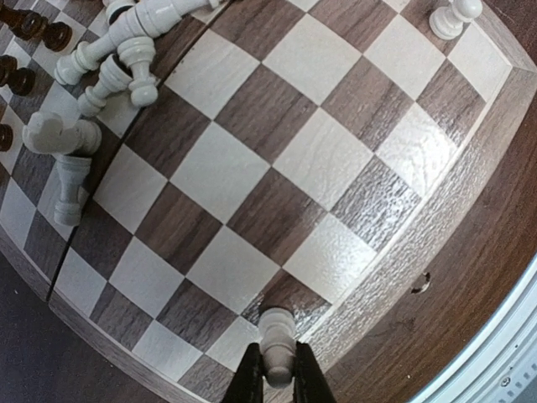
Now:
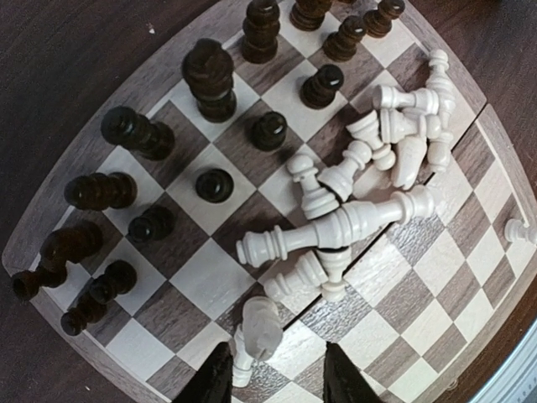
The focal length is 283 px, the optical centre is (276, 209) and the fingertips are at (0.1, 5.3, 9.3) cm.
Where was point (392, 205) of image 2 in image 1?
out of view
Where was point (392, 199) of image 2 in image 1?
out of view
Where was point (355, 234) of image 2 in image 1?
[144, 23]
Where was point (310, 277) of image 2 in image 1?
[109, 80]
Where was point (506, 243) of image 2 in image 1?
[442, 42]
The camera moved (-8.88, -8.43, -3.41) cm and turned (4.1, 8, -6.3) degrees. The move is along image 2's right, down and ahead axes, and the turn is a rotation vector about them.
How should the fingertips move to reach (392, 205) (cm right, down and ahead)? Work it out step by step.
Match in image 1: out of view, so can't triangulate
Depth by eye ≈ 12.1 cm
Right of the camera ≈ 5.3 cm
Down from the camera ≈ -0.2 cm
From the fingertips = (right, down, depth) - fingertips = (5.3, -0.2, 12.1) - (0.1, 5.3, 9.3) = (5.2, -5.5, 2.8) cm
Would closing now pinch that exact spot? no
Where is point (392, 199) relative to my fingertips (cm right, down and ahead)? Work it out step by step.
Match in image 1: out of view, so can't triangulate
Depth by eye ≈ 12.5 cm
Right of the camera ≈ 5.4 cm
Down from the camera ≈ -0.5 cm
From the fingertips = (right, down, depth) - fingertips = (5.4, -0.5, 12.5) - (0.1, 5.3, 9.3) = (5.3, -5.8, 3.2) cm
Would closing now pinch that exact spot? no
